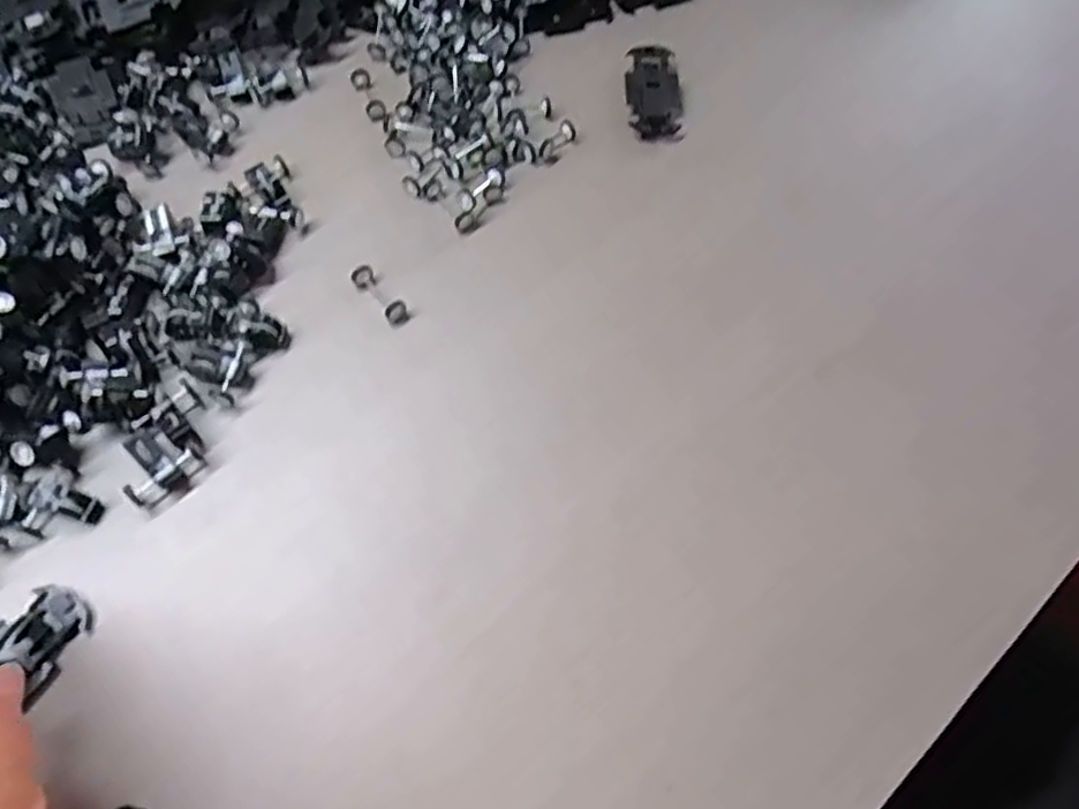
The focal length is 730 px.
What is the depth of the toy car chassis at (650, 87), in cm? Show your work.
Edge pixels: (647, 44), (658, 140)
Real size ≈ 5.3 cm
Size in pixels = √((658 - 647)² + (140 - 44)²) = 97 px
Distance = focal length · real size / size in pixels = 730 · 5.3 / 97 = 39.9 cm
